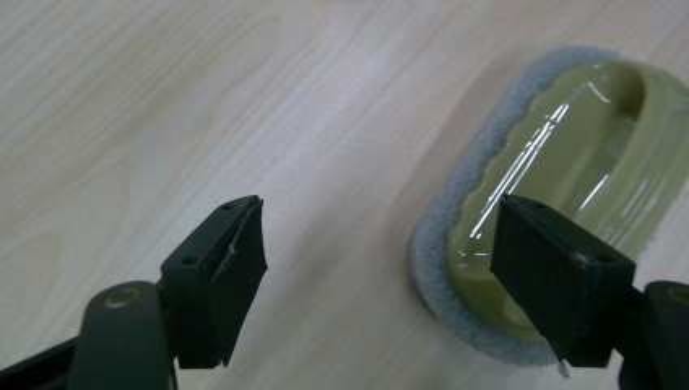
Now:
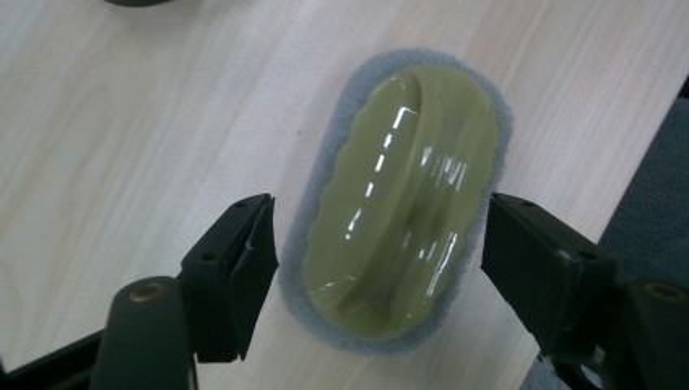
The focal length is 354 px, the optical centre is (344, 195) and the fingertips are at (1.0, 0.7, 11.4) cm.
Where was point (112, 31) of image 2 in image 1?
out of view
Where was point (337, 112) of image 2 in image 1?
[515, 91]
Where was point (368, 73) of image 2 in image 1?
[554, 61]
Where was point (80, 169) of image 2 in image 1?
[229, 89]
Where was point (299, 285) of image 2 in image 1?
[440, 256]
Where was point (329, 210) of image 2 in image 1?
[497, 180]
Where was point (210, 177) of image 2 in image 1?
[353, 132]
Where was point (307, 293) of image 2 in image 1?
[449, 265]
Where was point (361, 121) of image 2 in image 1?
[543, 102]
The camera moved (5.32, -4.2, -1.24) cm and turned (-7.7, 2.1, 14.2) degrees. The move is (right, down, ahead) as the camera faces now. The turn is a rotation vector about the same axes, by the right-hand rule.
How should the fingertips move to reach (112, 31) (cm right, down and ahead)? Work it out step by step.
In image 1: out of view, so can't triangulate
Depth ≈ 16.4 cm
Right of the camera ≈ -10.9 cm
Down from the camera ≈ -7.7 cm
Offset = (right, down, depth) - fingertips = (-10.9, -7.7, 16.4) - (1.0, 0.7, 11.4) = (-11.9, -8.4, 5.0) cm
Between the fingers? no
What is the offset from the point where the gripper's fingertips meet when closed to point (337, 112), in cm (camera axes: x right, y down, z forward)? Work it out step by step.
In image 1: (515, 91)
Lens distortion: small
Corrected for the turn = (515, 91) rotated by (7.7, -2.1, -14.2) degrees = (471, 0)
Shift in x = 471 - 337 = 134 px
Pixels from centre = 471 - 344 = 127 px
Depth = (focal length * move right - pixels from centre * move ahead) / shift = (354 * 5.32 - 127 * (-1.24)) / 134 = (1883.28 - (-157.48)) / 134 = 2040.76 / 134 = 15.2 cm
Right of the camera = (x - centre x) * depth / focal length = (337 - 344) * 15.2 / 354 = -0.3 cm
Down from the camera = (y - centre y) * depth / focal length = (112 - 195) * 15.2 / 354 = -3.6 cm
Offset = (right, down, depth) - fingertips = (-0.3, -3.6, 15.2) - (1.0, 0.7, 11.4) = (-1.3, -4.3, 3.8) cm
Between the fingers? no
